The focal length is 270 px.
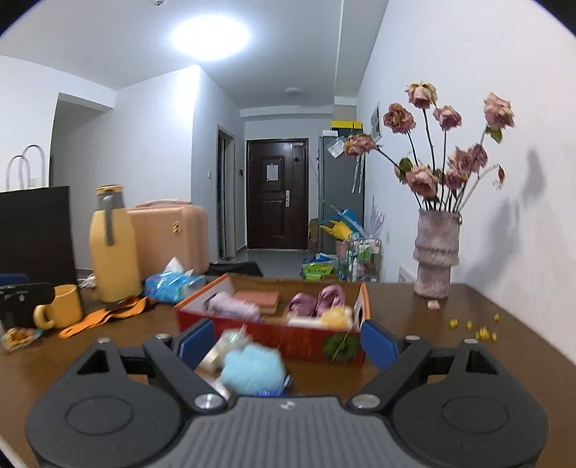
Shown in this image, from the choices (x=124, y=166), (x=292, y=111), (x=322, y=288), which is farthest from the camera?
(x=292, y=111)

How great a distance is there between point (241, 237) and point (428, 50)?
14.477 feet

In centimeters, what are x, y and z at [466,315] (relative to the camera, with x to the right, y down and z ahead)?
(43.0, 13.5, 53.5)

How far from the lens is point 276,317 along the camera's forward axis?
565 mm

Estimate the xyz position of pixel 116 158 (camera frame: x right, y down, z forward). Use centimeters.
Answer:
(-226.7, -133.5, 280.7)

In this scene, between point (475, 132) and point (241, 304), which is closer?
point (241, 304)

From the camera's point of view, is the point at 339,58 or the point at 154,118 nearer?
the point at 339,58

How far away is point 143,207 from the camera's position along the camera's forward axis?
0.739m

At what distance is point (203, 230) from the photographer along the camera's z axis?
0.798 meters

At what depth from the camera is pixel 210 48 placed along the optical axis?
2.167 meters

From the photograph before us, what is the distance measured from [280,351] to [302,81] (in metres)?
3.919

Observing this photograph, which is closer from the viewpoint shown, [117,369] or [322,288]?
[117,369]

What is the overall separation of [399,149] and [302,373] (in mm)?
1719

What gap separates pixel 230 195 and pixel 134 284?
12.586ft

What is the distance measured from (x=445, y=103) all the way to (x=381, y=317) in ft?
3.104

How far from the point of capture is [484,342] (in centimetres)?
40.9

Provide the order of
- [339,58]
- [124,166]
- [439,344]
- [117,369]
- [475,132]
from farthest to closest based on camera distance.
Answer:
[124,166] > [339,58] > [475,132] > [439,344] > [117,369]

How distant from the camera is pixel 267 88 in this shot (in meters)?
3.495

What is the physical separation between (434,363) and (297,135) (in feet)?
17.012

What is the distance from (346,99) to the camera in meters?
3.387

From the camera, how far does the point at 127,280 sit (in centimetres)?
62.7

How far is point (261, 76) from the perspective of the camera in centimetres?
303.6

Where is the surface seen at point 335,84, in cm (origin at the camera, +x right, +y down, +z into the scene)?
(61.9, -234.3, 299.0)
